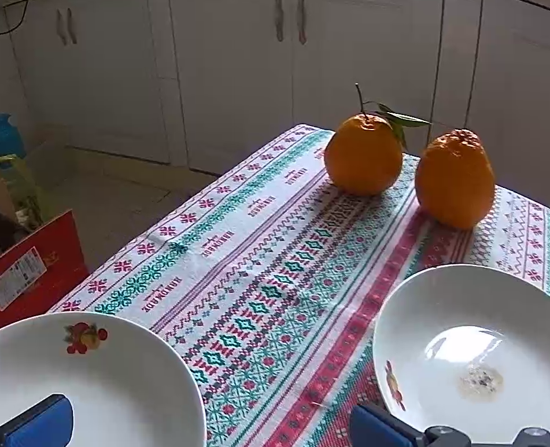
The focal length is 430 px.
Q: What's the camera-distance offset of pixel (294, 89) beyond pixel (29, 373)?
A: 88.8 centimeters
Q: Give the depth of pixel (1, 184) relative to the camera.
A: 91.8 centimeters
Q: What depth would a depth sensor at the camera report for pixel (284, 177)?
A: 45.6 centimeters
Q: What is the depth value of pixel (413, 374)?
A: 25.6 centimeters
Q: What's the depth of pixel (155, 4) in this frame?
A: 113.3 centimeters
Q: I want to know how far pixel (435, 435) is from the camera.
A: 8.7 centimeters
Q: Give the 3D distance separating pixel (294, 89) and pixel (413, 374).
A: 97.8 centimeters
